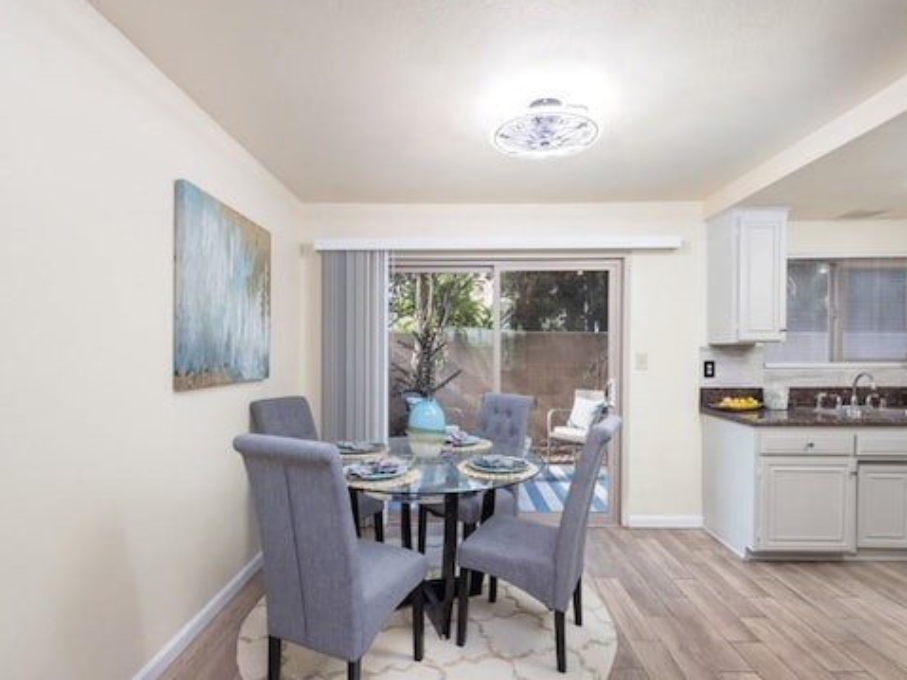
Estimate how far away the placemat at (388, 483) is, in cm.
191.7
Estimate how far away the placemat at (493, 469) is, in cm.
207.2
